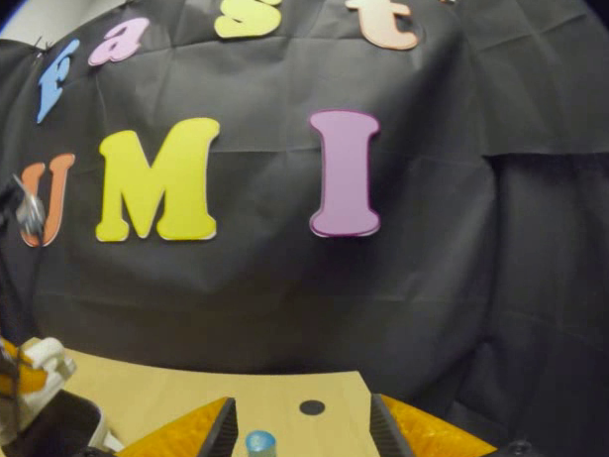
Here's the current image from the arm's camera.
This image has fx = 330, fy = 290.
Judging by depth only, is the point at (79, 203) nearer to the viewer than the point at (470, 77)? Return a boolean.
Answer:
true
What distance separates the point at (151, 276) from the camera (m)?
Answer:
The estimated depth of the point at (151, 276) from the camera is 0.694 m.
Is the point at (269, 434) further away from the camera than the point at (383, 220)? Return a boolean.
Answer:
false
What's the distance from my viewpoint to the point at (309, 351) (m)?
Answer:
Along the camera's viewing axis, the point at (309, 351) is 0.736 m out.
